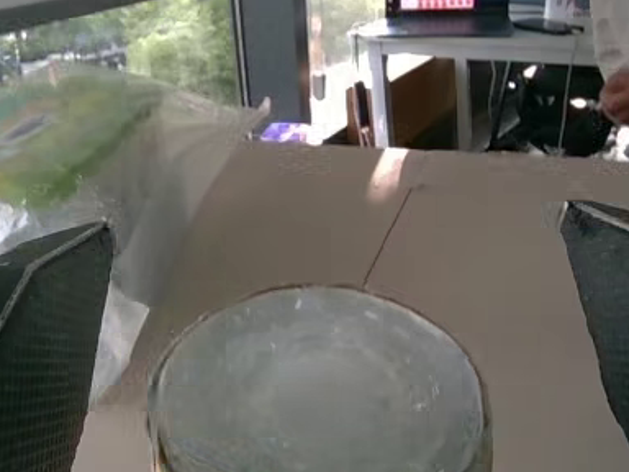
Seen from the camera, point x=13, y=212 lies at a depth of 0.301 meters.
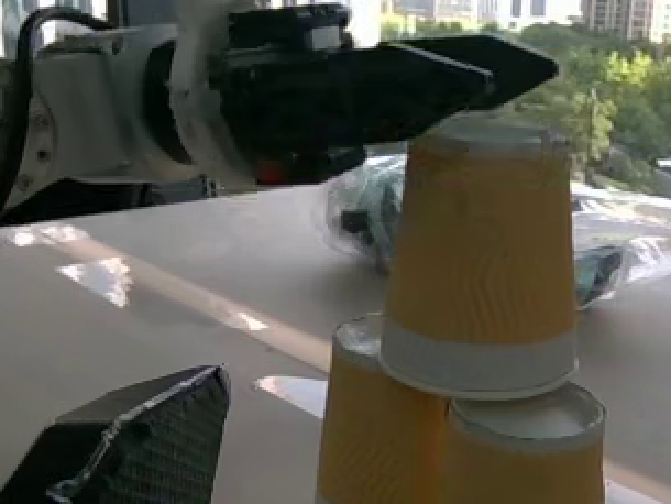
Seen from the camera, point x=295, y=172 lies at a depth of 0.327 meters.
